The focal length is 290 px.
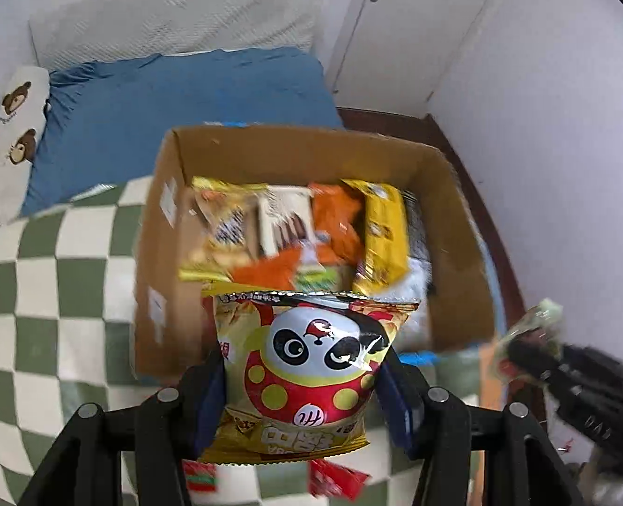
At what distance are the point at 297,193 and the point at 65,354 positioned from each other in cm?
34.2

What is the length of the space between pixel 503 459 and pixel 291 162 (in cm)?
32.7

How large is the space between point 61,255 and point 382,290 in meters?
0.379

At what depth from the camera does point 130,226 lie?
288mm

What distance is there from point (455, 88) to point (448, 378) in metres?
1.989

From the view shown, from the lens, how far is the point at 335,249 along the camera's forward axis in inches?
13.09

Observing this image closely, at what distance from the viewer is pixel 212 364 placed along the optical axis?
0.087m

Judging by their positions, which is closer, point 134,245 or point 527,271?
point 134,245

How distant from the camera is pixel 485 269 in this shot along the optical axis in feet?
0.861

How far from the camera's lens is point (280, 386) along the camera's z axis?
0.274 ft

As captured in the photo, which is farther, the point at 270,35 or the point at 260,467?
the point at 270,35

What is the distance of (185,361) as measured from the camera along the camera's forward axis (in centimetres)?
25.8

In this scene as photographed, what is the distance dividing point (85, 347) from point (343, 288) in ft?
1.008

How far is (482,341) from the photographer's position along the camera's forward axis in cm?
23.8

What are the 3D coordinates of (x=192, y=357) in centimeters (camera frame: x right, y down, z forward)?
(-12.1, 10.6, 26.1)

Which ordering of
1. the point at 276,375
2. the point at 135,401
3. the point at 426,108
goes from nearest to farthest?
1. the point at 276,375
2. the point at 135,401
3. the point at 426,108

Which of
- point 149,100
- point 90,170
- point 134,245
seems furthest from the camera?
point 149,100

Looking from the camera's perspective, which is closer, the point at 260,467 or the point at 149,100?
the point at 260,467

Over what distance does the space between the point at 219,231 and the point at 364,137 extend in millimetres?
187

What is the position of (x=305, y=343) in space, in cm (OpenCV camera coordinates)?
(-0.2, 2.8, 8.5)

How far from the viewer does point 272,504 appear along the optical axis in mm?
225

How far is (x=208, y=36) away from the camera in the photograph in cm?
100.8

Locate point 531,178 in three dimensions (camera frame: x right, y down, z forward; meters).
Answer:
(1.214, -0.421, 1.205)
